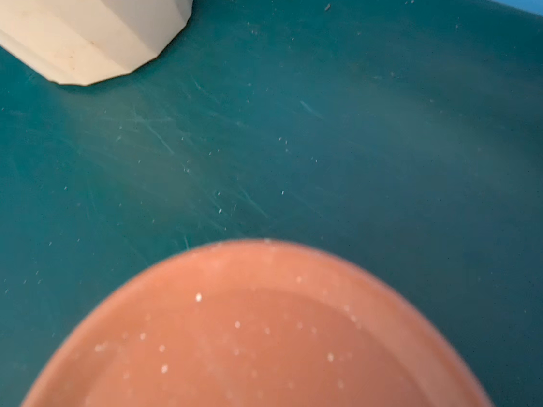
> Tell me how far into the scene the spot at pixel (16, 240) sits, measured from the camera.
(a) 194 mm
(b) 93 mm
(a) 194 mm
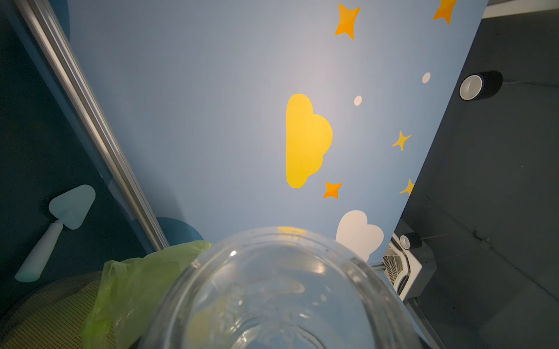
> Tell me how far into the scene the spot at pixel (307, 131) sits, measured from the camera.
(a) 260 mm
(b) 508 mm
(b) 508 mm
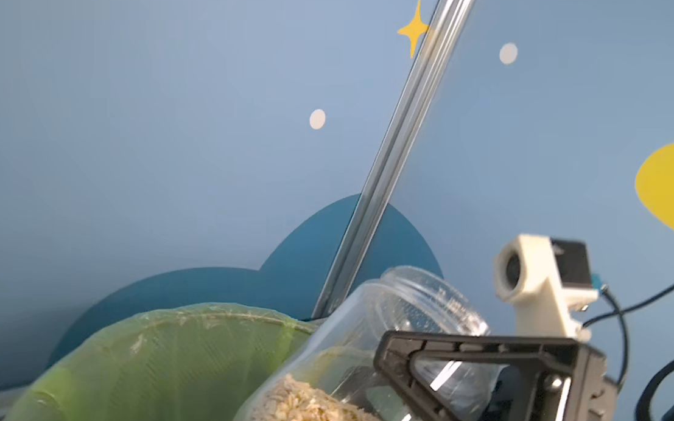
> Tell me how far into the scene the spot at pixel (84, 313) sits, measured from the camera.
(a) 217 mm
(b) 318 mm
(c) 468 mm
(c) 468 mm
